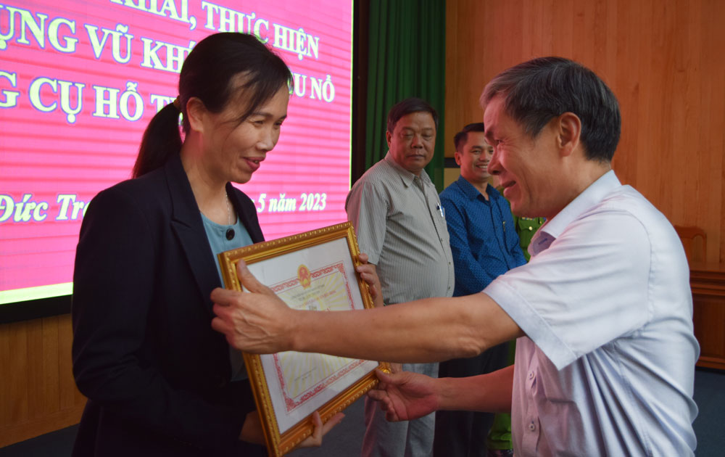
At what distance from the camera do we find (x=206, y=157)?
3.89 ft

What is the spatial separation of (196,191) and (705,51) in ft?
16.7

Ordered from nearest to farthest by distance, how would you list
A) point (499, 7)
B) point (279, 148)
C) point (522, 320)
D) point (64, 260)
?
point (522, 320), point (64, 260), point (279, 148), point (499, 7)

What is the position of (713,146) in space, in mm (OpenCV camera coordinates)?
(3053, -715, 4711)

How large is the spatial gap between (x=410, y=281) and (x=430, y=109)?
3.27ft

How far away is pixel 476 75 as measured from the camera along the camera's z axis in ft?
19.2

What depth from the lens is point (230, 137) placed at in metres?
1.15

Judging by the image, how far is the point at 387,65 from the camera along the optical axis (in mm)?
4844

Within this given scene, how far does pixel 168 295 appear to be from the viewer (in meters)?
1.02

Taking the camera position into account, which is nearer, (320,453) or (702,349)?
(320,453)

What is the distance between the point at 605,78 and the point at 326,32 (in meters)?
2.72

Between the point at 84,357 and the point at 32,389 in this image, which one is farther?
the point at 32,389

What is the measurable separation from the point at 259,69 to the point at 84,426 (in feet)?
2.64

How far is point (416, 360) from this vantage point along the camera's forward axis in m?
0.93

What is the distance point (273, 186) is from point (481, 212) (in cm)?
147

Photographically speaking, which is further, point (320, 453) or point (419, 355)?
point (320, 453)

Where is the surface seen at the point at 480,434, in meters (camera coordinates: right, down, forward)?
(0.60, 1.05, 2.76)

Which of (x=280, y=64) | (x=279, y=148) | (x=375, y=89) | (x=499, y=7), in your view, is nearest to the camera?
(x=280, y=64)

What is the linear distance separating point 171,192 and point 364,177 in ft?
5.41

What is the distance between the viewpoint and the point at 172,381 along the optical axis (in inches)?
41.5

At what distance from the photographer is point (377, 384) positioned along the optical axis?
134cm

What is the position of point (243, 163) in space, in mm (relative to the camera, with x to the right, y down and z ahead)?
(-262, -144, 1199)

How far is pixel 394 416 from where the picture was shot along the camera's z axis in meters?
1.37
